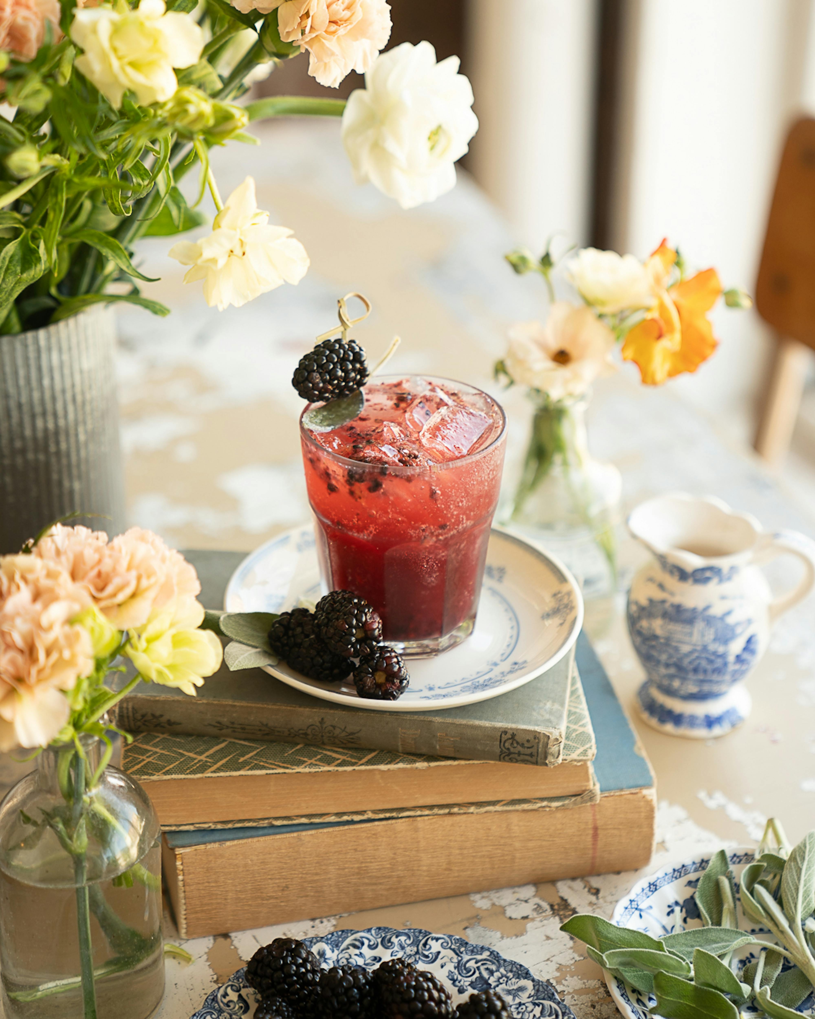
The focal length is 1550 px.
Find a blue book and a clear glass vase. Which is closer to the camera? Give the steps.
Blue book: pixel (420, 843), depth ≈ 64.2 cm
Clear glass vase: pixel (569, 495), depth ≈ 82.8 cm
Depths: 64.2 < 82.8
Closer: blue book
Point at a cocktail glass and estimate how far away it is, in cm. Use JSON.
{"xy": [409, 504], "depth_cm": 63.5}
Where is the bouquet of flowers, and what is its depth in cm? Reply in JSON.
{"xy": [584, 357], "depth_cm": 76.1}
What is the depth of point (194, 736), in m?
0.646
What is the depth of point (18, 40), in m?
0.518
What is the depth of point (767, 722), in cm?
75.3
